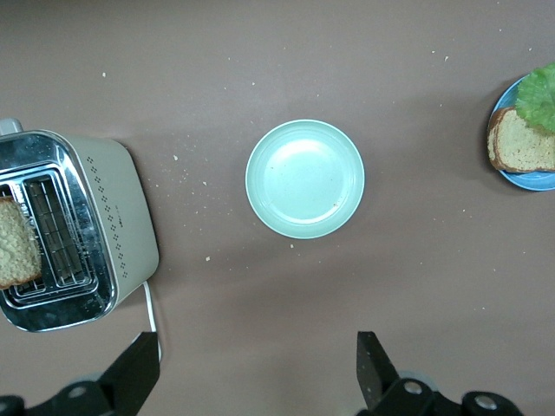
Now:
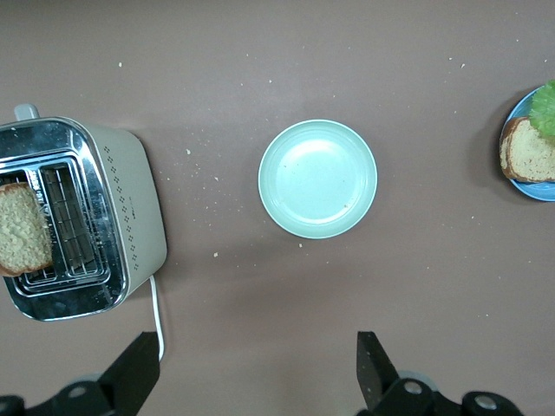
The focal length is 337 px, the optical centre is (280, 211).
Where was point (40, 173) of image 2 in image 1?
[24, 187]
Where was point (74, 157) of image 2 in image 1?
[56, 169]
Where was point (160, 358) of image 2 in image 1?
[159, 360]
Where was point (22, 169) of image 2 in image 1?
[6, 183]
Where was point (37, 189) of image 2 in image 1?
[22, 202]
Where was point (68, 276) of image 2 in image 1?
[57, 287]
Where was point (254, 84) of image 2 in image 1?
[237, 87]
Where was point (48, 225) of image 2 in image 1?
[34, 237]
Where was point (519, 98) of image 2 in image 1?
[505, 88]
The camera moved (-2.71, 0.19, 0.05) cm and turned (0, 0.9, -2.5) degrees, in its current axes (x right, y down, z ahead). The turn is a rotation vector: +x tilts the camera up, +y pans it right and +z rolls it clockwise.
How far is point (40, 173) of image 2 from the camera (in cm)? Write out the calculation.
Match in image 1: (24, 187)
Lens distortion: small
Corrected for the turn = (24, 187) rotated by (0, -0.9, 2.5) degrees = (17, 175)
Shift in x = 17 − 40 = -23 px
Pixels from centre = 17 − 280 = -263 px
Depth = (focal length × move right − pixels from centre × move ahead) ÷ shift = (337 × (-2.71) − (-263) × 0.05) ÷ (-23) = (-913.27 − (-13.15)) ÷ (-23) = -900.12 ÷ (-23) = 39.1 cm
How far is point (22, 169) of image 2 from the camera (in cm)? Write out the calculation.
Match in image 1: (6, 183)
Lens distortion: small
Corrected for the turn = (6, 183) rotated by (0, -0.9, 2.5) degrees = (-1, 170)
Shift in x = -1 − 22 = -23 px
Pixels from centre = -1 − 280 = -281 px
Depth = (focal length × move right − pixels from centre × move ahead) ÷ shift = (337 × (-2.71) − (-281) × 0.05) ÷ (-23) = (-913.27 − (-14.05)) ÷ (-23) = -899.22 ÷ (-23) = 39.1 cm
